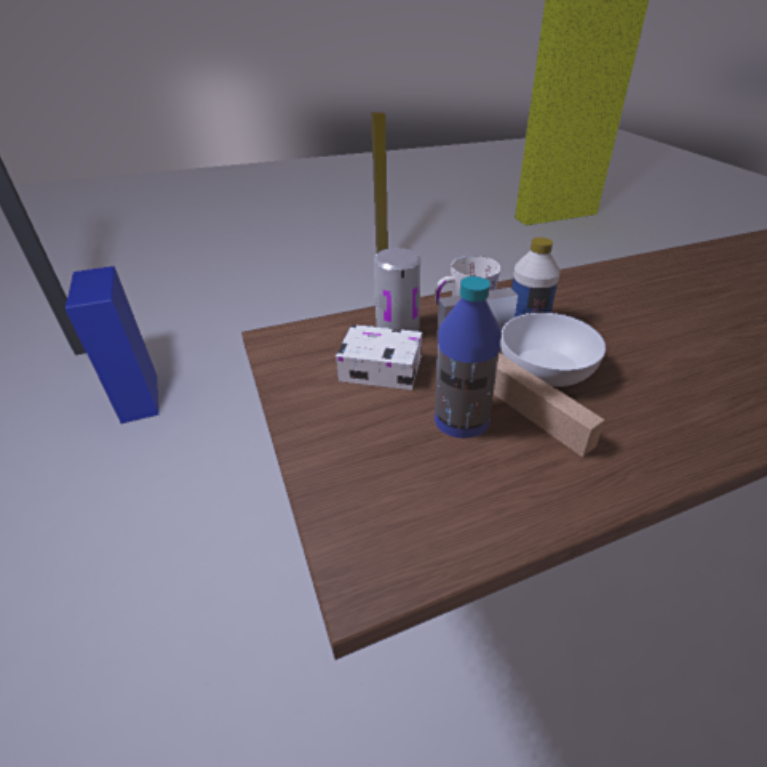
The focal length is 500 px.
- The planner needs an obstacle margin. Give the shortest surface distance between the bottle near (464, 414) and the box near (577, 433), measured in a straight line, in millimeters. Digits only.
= 31
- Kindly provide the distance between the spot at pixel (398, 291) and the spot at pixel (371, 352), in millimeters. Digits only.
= 102
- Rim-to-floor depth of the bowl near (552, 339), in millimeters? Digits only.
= 46
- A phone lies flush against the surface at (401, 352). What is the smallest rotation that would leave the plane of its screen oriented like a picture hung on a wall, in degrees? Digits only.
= 90
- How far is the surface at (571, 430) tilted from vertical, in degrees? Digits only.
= 0
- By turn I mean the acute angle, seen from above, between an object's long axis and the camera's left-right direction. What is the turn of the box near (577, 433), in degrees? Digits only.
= 54
